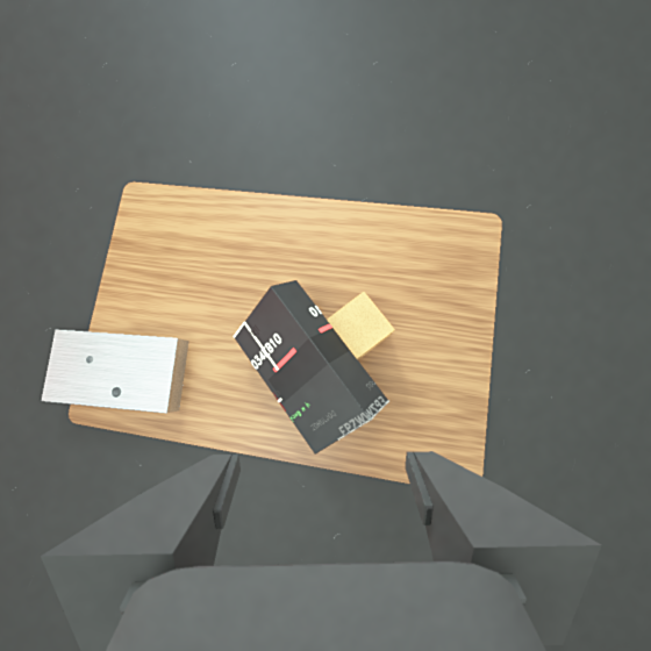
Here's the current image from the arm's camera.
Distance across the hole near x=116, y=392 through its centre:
1 cm
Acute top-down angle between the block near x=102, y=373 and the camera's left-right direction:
5 deg
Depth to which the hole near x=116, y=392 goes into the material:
1 cm
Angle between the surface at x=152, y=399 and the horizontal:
0 deg
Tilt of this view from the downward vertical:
10 deg
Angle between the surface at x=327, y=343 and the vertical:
38 deg
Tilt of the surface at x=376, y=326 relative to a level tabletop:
0 deg
